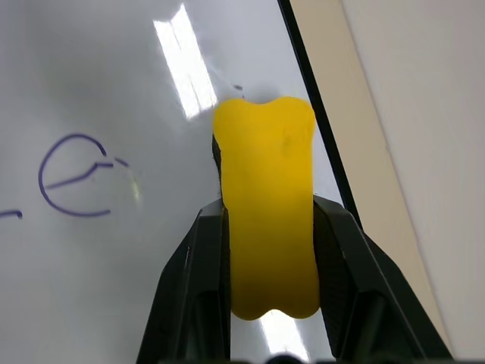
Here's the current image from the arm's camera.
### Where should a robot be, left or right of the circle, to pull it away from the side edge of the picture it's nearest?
right

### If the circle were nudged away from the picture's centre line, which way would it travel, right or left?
left

